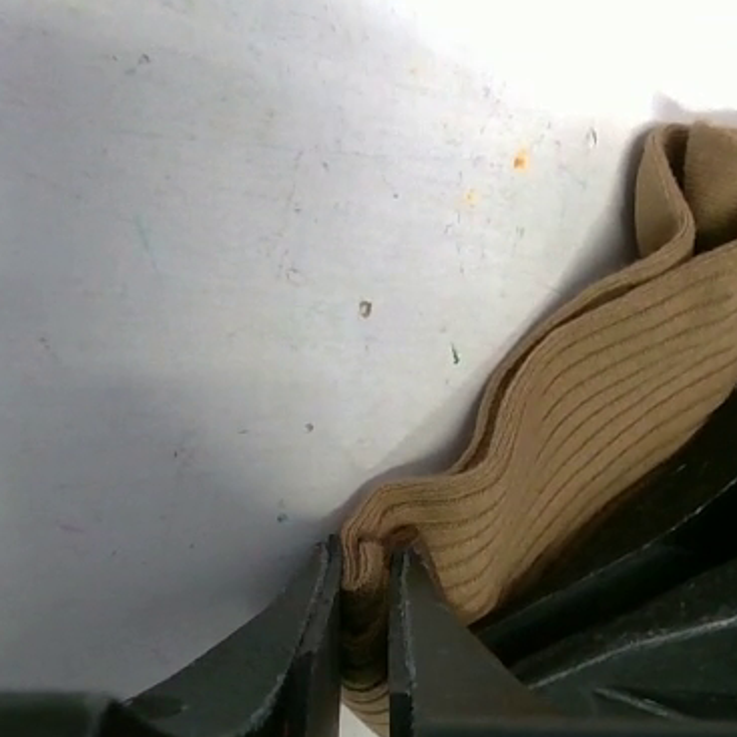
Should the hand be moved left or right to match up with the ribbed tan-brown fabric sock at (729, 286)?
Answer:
Right.
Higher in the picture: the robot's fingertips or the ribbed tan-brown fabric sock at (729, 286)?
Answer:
The ribbed tan-brown fabric sock at (729, 286).
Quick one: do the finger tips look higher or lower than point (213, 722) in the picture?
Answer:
Higher.
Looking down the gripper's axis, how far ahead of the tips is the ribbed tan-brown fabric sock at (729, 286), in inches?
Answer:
2.7 inches.
